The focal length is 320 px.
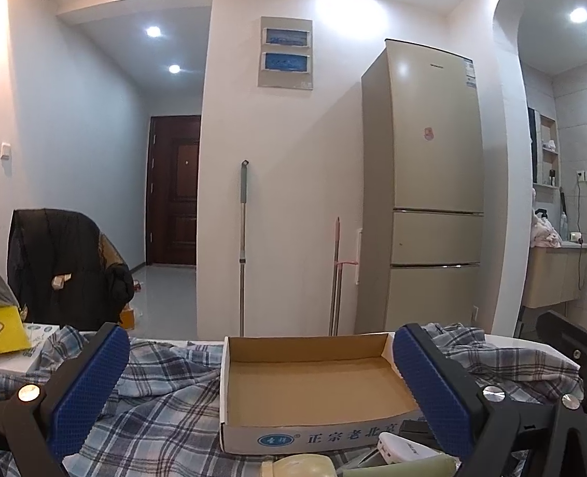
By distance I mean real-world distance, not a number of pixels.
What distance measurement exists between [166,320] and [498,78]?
9.585 ft

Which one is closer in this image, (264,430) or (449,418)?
(449,418)

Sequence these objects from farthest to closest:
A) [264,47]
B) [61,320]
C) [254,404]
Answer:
[264,47] > [61,320] > [254,404]

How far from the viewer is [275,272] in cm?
179.4

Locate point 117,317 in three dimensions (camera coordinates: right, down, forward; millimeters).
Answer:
(-871, 404, 1385)

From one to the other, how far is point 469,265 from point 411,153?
63.1 centimetres

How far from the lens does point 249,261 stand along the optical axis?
1776 mm

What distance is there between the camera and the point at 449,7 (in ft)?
5.462

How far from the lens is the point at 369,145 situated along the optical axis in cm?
166.5

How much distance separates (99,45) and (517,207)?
363.6 cm

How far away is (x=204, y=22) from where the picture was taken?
6.930 ft

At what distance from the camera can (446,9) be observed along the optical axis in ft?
5.550

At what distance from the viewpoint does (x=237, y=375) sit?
38.0 cm

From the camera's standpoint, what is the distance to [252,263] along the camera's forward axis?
177.8cm

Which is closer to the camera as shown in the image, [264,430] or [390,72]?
[264,430]

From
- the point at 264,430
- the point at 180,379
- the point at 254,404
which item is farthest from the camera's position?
the point at 180,379

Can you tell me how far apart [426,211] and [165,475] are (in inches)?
55.43

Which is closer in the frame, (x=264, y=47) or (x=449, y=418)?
(x=449, y=418)

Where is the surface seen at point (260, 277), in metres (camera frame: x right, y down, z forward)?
(-0.187, 0.222, 1.787)

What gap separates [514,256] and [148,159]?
4.446 m

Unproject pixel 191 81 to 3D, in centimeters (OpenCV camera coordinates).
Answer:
(-124.0, -196.9, 347.8)

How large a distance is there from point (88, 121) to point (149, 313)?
187.0 cm

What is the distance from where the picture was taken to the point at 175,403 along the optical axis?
11.97 inches
